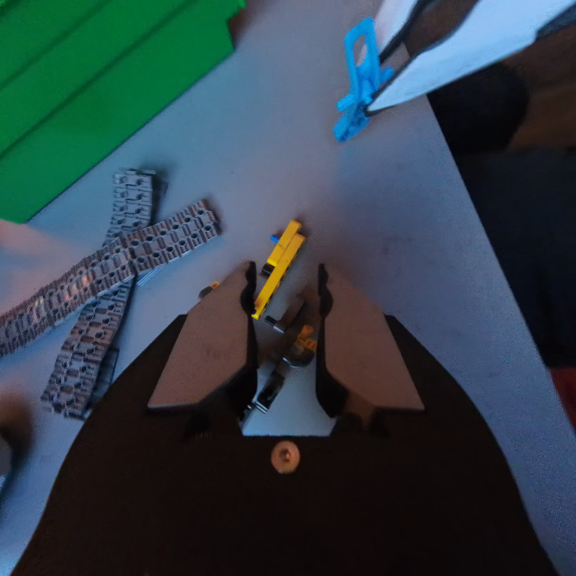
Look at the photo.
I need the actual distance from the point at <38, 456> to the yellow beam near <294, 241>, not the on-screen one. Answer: 264 mm
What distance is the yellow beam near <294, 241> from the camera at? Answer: 180 mm
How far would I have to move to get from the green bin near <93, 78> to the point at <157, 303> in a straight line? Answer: 176 mm
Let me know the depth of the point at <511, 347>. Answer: 155 mm
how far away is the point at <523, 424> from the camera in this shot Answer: 147 mm
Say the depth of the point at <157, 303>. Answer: 199 mm
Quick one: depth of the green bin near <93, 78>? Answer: 182 mm
